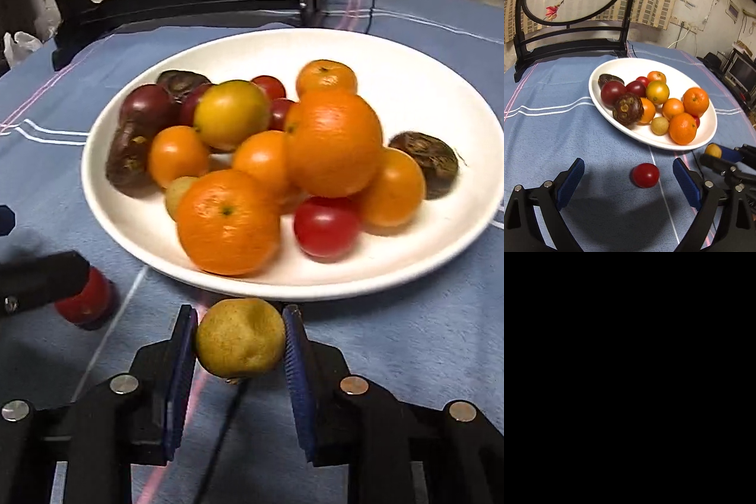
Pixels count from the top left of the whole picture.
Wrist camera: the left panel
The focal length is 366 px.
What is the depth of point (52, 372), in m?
0.15
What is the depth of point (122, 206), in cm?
18.8
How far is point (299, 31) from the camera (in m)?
0.28
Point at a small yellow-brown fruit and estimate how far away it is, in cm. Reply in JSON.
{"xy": [239, 338], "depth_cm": 10.4}
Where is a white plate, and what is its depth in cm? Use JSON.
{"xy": [464, 105], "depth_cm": 20.0}
